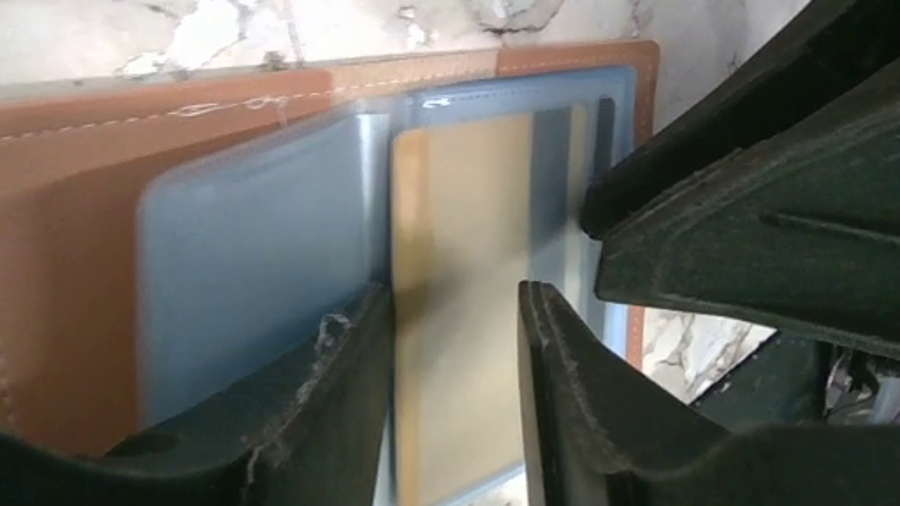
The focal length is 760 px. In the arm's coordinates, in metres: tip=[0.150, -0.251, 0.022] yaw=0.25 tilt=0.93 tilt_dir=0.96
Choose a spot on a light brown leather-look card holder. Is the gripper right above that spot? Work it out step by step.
Light brown leather-look card holder: pixel (48, 166)
Going straight down, the gripper lands at: (416, 281)
Error right in the picture ≈ -0.063 m
Error up in the picture ≈ 0.038 m
Picture right, in the arm's axes = (cos(yaw), sin(yaw)) = (cos(0.25), sin(0.25)) = (0.969, 0.247)
Picture up, in the arm's axes = (-sin(yaw), cos(yaw)) = (-0.247, 0.969)
Move = error right × picture right + error up × picture up = -0.063 × (0.969, 0.247) + 0.038 × (-0.247, 0.969) = (-0.070, 0.021) m
Goal = tip + move = (0.150, -0.251) + (-0.070, 0.021) = (0.080, -0.230) m
Distance to move = √((-0.070)² + 0.021²) = 0.073 m
Lined up (within 0.02 m)? 0.073 ≥ 0.02, so no
